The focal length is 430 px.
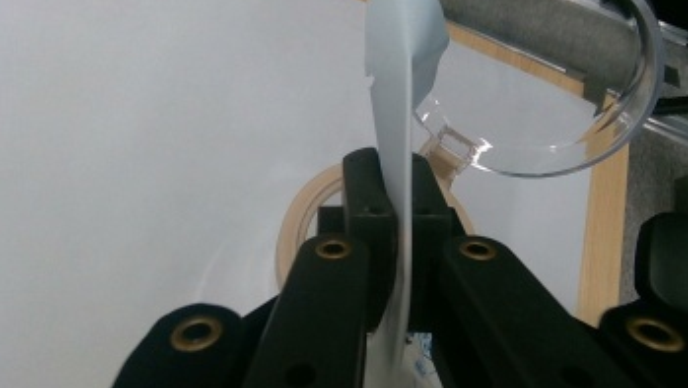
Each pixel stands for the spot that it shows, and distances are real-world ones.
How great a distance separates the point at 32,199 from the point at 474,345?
259 mm

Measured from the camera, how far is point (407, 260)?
3.39 inches

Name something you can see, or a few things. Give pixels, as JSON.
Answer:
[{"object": "lid", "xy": [566, 67]}]

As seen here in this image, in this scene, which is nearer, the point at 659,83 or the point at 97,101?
the point at 659,83

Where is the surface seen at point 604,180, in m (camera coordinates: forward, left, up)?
(0.328, -0.203, 0.011)

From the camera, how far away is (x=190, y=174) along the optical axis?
259mm

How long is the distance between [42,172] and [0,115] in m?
0.05

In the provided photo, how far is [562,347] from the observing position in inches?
2.18

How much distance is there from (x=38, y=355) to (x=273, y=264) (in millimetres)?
122

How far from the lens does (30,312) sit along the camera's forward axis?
217mm

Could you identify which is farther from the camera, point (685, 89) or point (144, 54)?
point (685, 89)

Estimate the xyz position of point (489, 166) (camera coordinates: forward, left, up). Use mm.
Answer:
(164, -57, 11)

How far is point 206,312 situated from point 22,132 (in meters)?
0.25

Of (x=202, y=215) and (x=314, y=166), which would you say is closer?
(x=202, y=215)

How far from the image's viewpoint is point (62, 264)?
0.23 meters

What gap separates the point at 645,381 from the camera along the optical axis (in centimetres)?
5.4

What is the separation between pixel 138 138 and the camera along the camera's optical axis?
0.26m

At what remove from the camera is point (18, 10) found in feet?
0.91
